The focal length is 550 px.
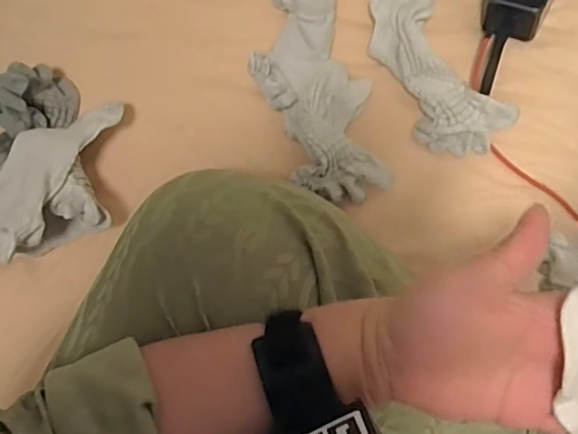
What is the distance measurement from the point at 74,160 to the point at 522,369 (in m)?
0.39

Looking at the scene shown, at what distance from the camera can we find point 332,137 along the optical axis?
0.50 metres

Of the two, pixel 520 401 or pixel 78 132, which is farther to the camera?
pixel 78 132

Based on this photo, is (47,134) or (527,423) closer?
(527,423)

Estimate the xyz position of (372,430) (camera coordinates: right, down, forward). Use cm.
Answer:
(4.0, 10.2, 26.7)

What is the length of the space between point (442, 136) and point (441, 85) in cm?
5.1

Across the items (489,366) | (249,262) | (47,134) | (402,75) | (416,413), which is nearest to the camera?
(489,366)

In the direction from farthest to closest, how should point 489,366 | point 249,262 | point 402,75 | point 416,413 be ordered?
point 402,75
point 416,413
point 249,262
point 489,366

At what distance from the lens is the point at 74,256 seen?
1.758ft

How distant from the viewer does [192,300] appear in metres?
0.35

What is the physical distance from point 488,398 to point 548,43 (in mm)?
414

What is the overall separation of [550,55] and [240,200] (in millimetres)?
383

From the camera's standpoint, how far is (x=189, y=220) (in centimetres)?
35.8

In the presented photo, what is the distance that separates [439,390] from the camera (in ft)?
0.96

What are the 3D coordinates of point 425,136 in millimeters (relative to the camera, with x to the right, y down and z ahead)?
(132, -79, 537)

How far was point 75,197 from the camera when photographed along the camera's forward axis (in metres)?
0.48

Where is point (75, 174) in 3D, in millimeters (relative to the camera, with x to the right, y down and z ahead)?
(-196, -39, 490)

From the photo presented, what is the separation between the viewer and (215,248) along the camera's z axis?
1.165 feet

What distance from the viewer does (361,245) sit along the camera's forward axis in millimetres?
402

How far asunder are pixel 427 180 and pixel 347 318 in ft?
0.94

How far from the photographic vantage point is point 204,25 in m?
0.59

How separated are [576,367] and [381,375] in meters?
0.09
